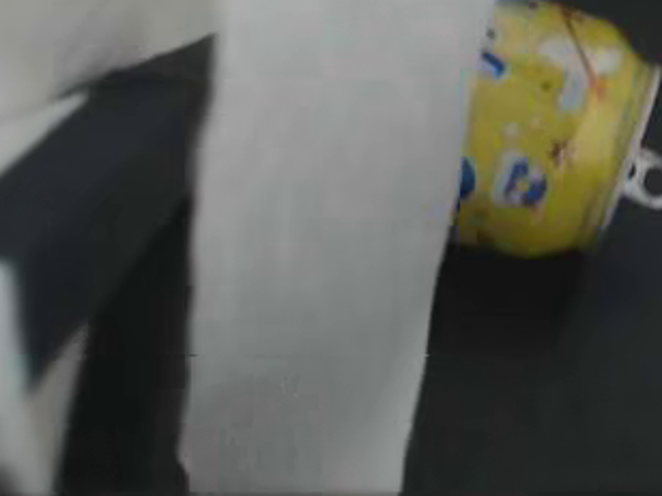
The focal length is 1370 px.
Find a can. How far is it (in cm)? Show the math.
Location: (562, 104)
Endpoints: (557, 251), (595, 18)
Apparent span = √((595 - 557)² + (251 - 18)²) = 236 px
Actual span ≈ 6.0 cm
Distance = focal length · actual span / apparent span = 1370 · 6.0 / 236 = 34.8 cm
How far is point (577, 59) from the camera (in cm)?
33.9
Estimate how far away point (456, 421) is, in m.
0.325
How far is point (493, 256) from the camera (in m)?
0.367
